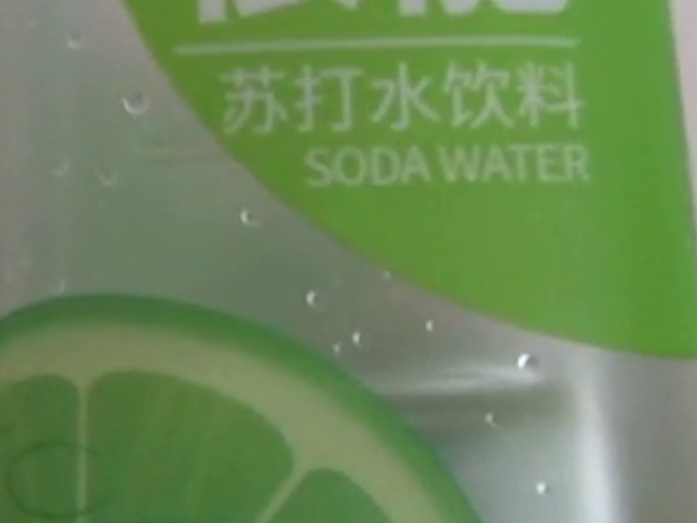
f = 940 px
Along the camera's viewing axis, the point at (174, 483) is six centimetres out.
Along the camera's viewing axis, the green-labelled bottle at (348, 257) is six centimetres out.
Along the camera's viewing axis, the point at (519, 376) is six centimetres out.
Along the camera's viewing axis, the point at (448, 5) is seven centimetres out.
